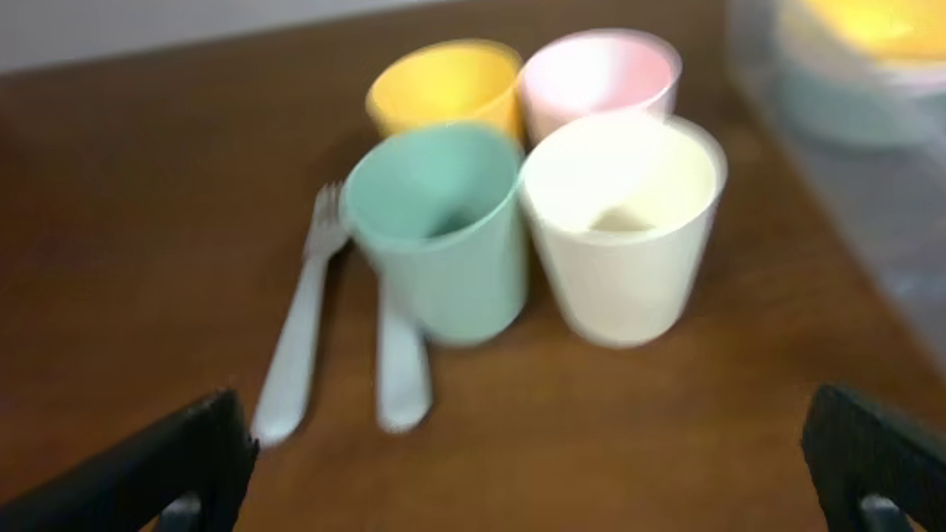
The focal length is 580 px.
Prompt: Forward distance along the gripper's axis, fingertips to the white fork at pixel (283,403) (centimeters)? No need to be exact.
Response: 13 centimeters

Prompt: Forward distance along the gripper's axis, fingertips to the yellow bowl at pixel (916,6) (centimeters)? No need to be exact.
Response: 31 centimeters

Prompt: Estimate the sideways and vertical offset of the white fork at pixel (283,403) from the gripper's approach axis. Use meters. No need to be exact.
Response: left: 0.11 meters, down: 0.12 meters

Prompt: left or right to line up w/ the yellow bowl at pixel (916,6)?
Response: right

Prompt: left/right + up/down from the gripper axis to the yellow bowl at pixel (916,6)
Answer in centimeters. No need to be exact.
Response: right: 24 centimeters, up: 3 centimeters

